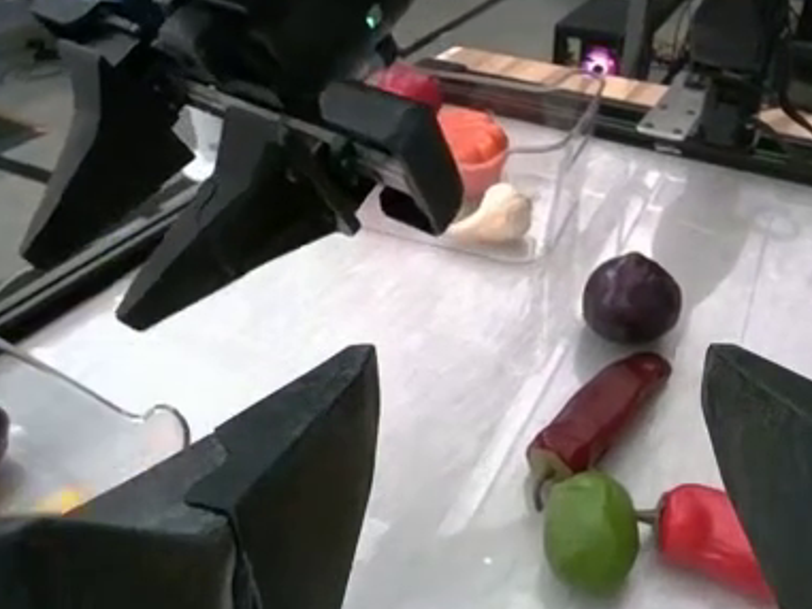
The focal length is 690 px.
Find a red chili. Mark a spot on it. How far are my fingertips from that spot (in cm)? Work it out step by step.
Where the fingertips would meet: pixel (542, 380), depth ≈ 11.0 cm
Red chili: pixel (587, 426), depth ≈ 37.4 cm
Forward = object depth - fingertip depth = 37.4 - 11.0 = 26.4 cm
Right of the fingertips ≈ 4.9 cm
Down from the fingertips ≈ 7.1 cm
Total distance = √(forward² + right² + down²) = √(26.4² + 4.9² + 7.1²) = 27.8 cm
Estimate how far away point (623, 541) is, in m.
0.316
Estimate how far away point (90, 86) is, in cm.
24.1
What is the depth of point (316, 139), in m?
0.216
